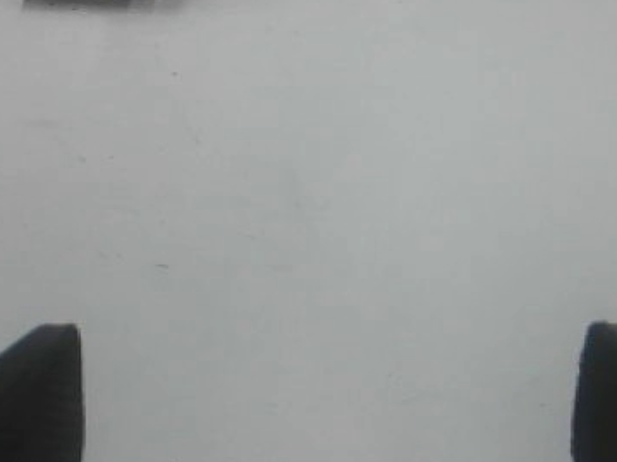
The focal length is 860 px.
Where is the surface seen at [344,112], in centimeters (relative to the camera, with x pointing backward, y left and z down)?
(-47.9, -2.0, -6.7)

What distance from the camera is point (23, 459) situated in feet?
0.327

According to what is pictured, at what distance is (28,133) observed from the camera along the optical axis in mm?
464

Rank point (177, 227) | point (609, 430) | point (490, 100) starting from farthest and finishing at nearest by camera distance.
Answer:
point (490, 100) > point (177, 227) > point (609, 430)

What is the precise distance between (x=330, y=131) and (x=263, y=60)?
2.66 inches

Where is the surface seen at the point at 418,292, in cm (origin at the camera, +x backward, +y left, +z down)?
(-41.1, -5.2, 2.9)

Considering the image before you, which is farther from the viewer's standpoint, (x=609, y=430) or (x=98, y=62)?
(x=98, y=62)

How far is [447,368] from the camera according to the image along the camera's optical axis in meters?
0.389

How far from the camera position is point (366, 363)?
1.275 feet

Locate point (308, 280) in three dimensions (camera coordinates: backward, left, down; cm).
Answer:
(-41.3, 0.0, 2.4)

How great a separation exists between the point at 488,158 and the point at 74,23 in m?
0.261

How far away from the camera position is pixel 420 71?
50.0 cm

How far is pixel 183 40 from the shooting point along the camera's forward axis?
0.510 meters

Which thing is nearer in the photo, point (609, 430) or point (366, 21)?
point (609, 430)

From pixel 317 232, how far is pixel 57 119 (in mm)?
159

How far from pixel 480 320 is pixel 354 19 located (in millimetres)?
218

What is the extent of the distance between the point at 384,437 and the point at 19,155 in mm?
239

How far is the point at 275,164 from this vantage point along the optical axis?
45.5 centimetres

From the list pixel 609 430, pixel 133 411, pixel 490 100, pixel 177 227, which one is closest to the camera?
pixel 609 430

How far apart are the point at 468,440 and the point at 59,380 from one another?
0.940 ft

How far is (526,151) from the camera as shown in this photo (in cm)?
46.5

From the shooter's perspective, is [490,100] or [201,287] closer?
[201,287]

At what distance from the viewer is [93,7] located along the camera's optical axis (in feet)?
1.724
